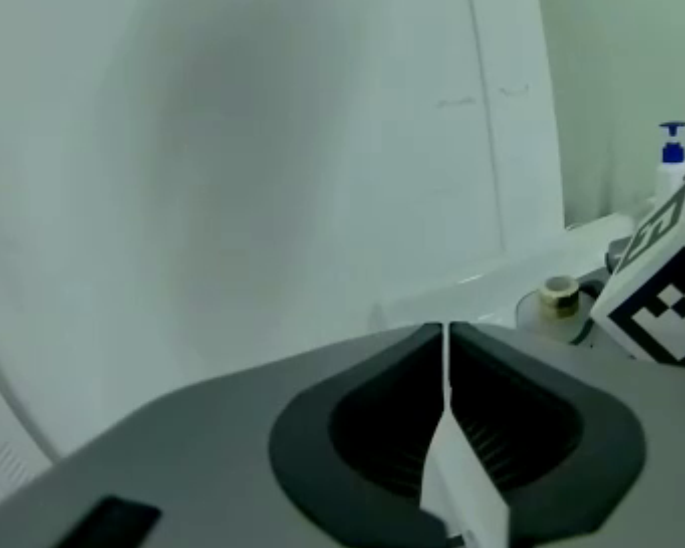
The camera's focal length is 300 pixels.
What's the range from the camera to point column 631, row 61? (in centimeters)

around 31.8 centimetres

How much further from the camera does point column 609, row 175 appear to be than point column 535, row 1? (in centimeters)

around 21.4 centimetres

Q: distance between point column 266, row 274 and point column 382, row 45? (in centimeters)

around 28.6 centimetres

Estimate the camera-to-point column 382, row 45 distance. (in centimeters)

around 25.9 centimetres

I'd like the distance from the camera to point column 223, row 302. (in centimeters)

around 38.5 centimetres

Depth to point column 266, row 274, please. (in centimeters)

around 36.9 centimetres

